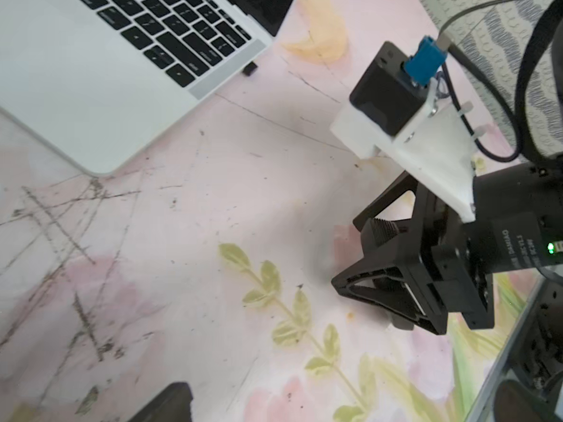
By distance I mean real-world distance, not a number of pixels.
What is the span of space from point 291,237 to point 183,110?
0.124 m

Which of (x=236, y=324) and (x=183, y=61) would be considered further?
(x=183, y=61)

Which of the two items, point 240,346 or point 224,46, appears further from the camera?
point 224,46

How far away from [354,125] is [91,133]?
17.6 cm

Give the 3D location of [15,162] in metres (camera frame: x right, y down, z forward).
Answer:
(-0.148, -0.026, 0.217)

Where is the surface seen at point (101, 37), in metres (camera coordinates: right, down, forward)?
(-0.126, -0.118, 0.266)

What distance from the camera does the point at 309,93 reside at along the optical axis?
13.53 inches

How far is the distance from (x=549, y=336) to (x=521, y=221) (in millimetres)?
294

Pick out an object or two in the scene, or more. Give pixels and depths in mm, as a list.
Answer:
- laptop (40, 64): 245 mm

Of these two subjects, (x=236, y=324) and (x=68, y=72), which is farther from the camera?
(x=68, y=72)

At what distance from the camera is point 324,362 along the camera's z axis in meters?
0.236

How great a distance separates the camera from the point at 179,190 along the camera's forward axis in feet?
0.811

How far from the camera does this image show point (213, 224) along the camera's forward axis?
0.247 meters

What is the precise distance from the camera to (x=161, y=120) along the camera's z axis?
0.855 feet

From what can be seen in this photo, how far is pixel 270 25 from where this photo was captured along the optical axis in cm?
33.3

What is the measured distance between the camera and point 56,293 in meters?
0.197

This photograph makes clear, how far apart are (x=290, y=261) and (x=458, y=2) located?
636mm

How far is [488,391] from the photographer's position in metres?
0.284
